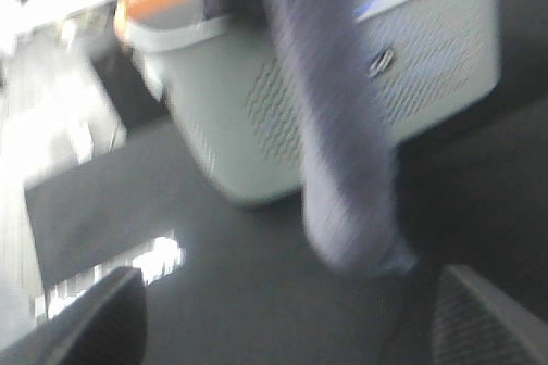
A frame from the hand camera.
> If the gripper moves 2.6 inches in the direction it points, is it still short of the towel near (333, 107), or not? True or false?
True.
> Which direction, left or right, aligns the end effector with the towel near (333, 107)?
Right.
